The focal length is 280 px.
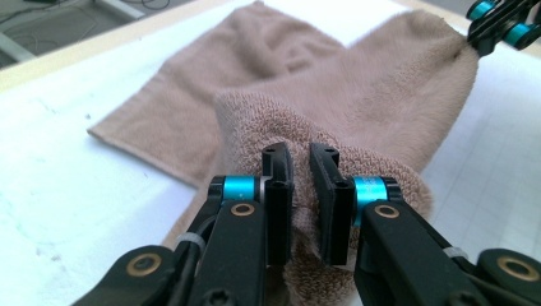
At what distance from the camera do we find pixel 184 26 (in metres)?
0.399

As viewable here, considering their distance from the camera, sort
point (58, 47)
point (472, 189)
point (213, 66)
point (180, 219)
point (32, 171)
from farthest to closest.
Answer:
point (58, 47)
point (213, 66)
point (472, 189)
point (32, 171)
point (180, 219)

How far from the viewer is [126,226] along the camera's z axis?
8.39 inches

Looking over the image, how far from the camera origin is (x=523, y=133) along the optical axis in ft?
1.024

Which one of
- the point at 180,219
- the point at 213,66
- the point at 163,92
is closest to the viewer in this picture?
the point at 180,219

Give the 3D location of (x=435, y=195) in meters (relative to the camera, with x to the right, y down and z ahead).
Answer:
(0.151, 0.039, 0.252)

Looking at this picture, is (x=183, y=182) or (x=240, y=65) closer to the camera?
(x=183, y=182)

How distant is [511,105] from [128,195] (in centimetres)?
44.2

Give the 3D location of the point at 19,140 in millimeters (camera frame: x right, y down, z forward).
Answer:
(-233, -11, 255)

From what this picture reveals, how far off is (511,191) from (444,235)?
95mm

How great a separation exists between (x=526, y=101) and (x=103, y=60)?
1.740ft

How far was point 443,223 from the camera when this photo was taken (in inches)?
9.26

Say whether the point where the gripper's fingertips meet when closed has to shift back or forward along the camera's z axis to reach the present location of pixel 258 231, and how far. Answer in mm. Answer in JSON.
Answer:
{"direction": "back", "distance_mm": 51}

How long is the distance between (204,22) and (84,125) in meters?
0.233

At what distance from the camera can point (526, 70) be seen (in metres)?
0.391

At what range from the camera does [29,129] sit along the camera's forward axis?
26.4 centimetres

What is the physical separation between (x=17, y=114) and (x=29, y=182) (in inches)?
3.74

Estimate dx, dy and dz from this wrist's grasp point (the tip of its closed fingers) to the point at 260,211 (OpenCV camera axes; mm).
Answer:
(-12, 7, -43)

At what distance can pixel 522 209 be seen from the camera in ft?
0.823

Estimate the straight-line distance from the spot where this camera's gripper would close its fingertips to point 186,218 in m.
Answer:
0.130

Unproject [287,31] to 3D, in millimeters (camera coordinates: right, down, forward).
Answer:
(25, -178, 404)

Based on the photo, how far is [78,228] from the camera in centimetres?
20.9

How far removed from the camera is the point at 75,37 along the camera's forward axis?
143.9cm

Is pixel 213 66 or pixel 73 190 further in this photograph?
pixel 213 66

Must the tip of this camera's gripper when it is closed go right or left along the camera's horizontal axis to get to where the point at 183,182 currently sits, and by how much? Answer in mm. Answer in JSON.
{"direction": "left", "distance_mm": 86}

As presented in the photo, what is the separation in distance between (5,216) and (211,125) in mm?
177

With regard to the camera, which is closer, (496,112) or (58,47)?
(496,112)
